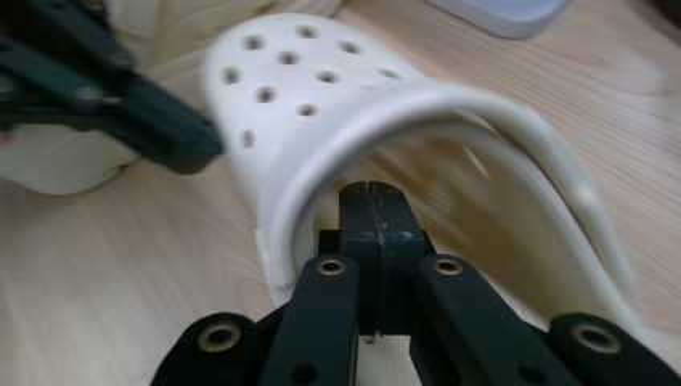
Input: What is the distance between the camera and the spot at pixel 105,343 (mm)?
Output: 178 mm
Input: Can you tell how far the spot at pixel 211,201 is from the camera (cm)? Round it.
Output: 20 cm
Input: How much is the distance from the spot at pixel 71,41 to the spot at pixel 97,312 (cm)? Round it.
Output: 14 cm
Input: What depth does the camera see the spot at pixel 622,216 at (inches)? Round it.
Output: 6 in
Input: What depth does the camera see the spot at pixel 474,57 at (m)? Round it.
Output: 0.21 m
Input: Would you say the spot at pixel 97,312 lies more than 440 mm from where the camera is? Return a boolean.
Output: false
